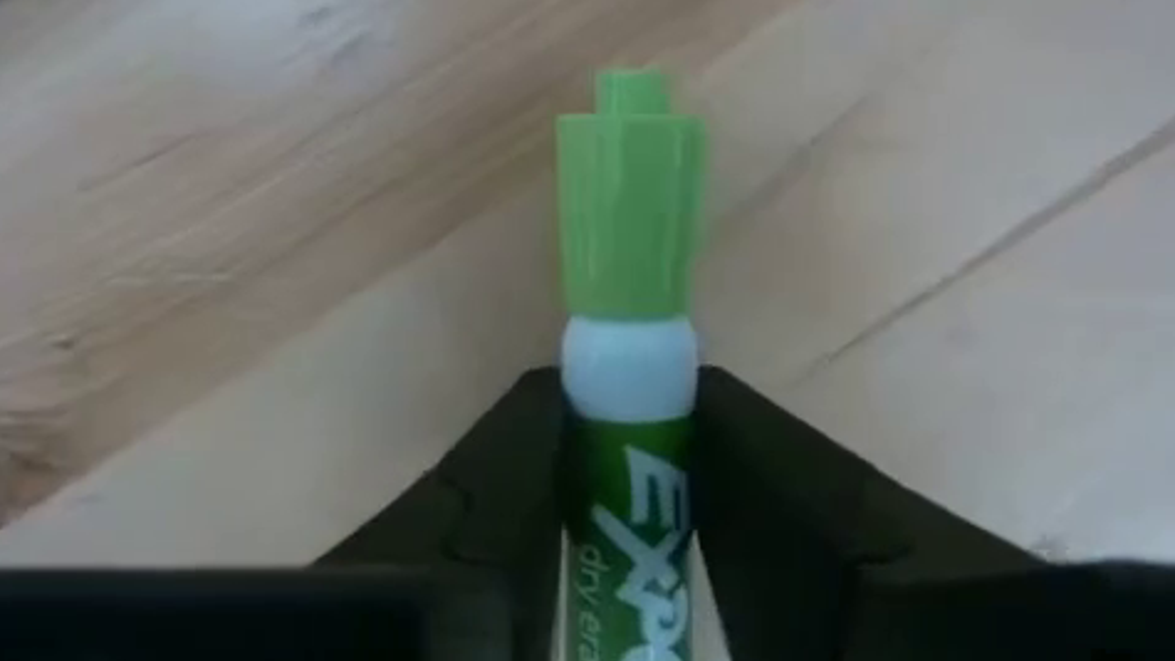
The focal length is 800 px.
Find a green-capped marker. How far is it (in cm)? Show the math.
Pixel: (629, 352)
Edge pixels: (565, 389), (693, 389)
Apparent size = 693 - 565 = 128 px
True size ≈ 1.4 cm
Depth = focal length * true size / apparent size = 800 * 1.4 / 128 = 8.8 cm
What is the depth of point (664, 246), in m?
0.085
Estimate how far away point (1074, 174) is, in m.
0.089
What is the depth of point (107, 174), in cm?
8.4
